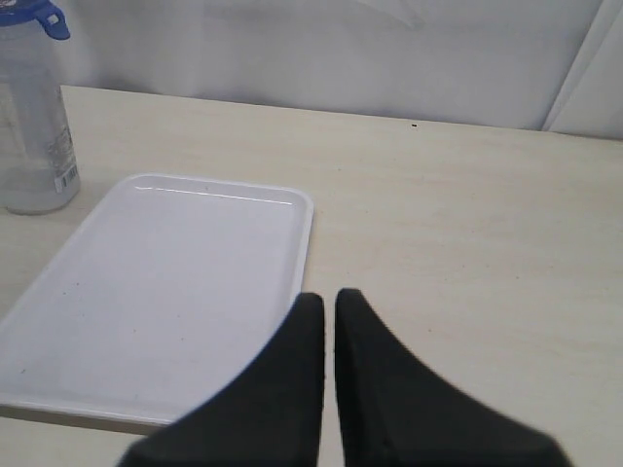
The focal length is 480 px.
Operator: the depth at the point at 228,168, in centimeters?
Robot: around 52.0cm
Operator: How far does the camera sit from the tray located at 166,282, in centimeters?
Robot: around 36.9cm
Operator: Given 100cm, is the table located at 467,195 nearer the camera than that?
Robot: yes
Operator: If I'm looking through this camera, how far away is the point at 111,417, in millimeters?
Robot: around 270mm
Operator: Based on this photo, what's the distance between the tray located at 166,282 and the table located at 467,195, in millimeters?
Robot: around 319mm
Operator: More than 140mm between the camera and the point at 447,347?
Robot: yes
